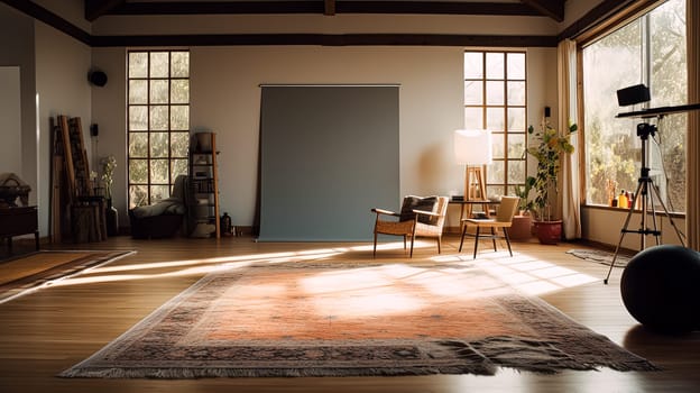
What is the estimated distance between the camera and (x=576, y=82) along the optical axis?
7.81 meters

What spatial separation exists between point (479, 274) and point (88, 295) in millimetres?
3371

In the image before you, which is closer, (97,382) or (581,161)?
(97,382)

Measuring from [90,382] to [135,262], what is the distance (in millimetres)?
3582

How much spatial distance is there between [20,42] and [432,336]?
22.6 ft

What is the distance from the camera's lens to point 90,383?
2.41 metres

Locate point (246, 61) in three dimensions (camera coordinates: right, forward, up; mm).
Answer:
(-1602, 8469, 2087)

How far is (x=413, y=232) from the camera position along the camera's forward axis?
6.22 metres

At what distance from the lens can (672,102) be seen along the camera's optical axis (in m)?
5.79

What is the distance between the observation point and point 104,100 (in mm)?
8508

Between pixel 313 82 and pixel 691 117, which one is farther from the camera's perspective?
pixel 313 82

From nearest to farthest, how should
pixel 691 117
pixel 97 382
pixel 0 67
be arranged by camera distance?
1. pixel 97 382
2. pixel 691 117
3. pixel 0 67

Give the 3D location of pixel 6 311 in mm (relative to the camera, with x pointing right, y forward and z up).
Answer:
(-2334, 3723, -780)

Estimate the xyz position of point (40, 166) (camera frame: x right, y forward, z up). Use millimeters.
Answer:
(-4154, 7371, 400)

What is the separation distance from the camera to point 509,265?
18.8 feet

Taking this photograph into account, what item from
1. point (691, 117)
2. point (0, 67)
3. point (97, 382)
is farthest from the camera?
point (0, 67)

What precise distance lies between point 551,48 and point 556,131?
1.31m

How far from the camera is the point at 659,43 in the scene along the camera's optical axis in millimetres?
6039

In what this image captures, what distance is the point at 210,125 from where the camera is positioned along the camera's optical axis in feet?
27.7

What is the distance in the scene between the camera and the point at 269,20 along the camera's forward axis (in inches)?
334

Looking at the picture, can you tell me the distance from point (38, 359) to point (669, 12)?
254 inches

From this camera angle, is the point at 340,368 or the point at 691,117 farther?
the point at 691,117

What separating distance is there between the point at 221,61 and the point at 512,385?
7265 mm
